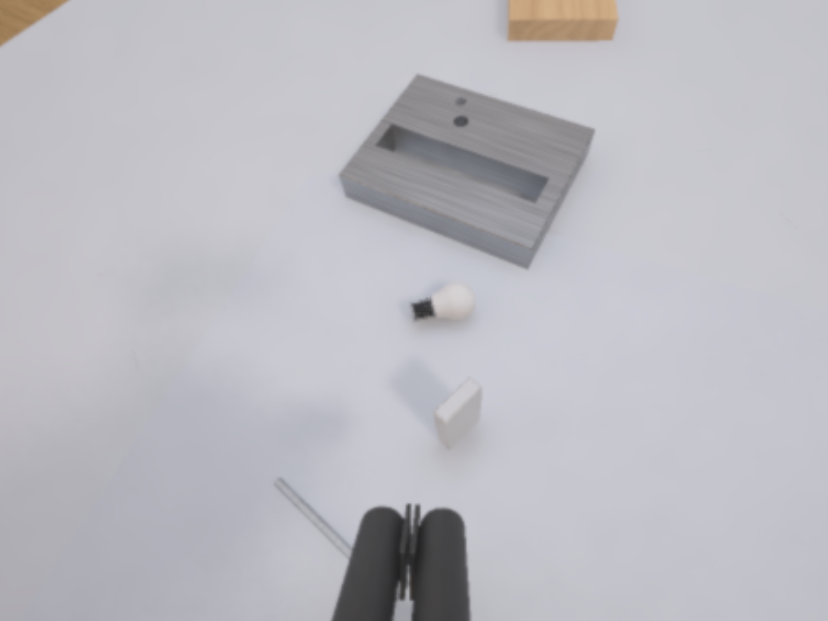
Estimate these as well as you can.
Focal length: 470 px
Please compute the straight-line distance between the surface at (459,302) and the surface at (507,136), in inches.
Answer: about 4.7 inches
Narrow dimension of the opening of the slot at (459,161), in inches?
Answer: about 0.8 inches
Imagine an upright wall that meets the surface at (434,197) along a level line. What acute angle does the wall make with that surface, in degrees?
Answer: about 90°
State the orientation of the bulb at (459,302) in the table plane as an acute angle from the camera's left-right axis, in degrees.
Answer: about 14°
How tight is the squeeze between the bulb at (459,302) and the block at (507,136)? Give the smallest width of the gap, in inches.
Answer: about 1.2 inches
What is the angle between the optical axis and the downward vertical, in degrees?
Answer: about 28°
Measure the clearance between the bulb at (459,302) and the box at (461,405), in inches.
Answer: about 1.9 inches
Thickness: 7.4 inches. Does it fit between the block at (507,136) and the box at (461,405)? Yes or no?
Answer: no
